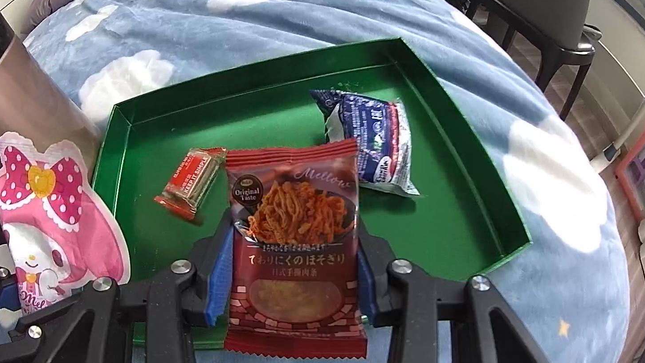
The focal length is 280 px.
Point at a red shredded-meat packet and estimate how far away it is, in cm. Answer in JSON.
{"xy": [294, 246], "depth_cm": 9.5}
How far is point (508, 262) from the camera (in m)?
0.132
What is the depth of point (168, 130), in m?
0.247
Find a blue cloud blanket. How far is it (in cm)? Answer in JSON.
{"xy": [254, 14], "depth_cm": 35.1}
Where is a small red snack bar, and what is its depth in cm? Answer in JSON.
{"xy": [189, 182], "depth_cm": 18.8}
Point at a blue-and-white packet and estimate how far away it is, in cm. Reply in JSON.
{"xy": [370, 139], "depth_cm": 16.5}
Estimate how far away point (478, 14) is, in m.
1.214
